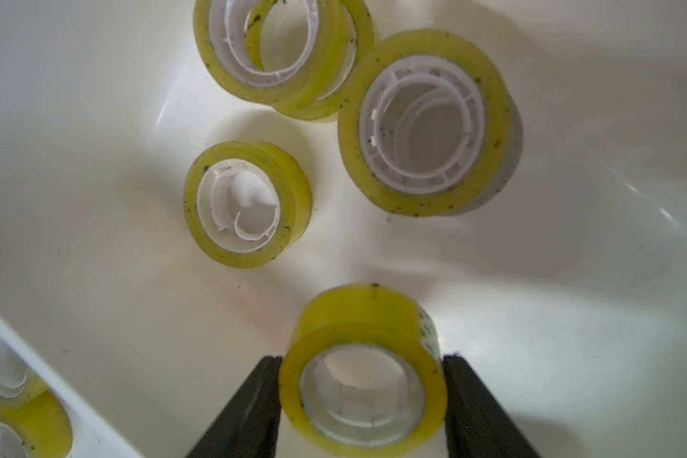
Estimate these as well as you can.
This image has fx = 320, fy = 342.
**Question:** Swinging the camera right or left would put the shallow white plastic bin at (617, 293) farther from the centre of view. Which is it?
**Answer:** left

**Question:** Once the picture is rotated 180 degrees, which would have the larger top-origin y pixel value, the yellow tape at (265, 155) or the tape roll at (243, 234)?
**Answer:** the yellow tape

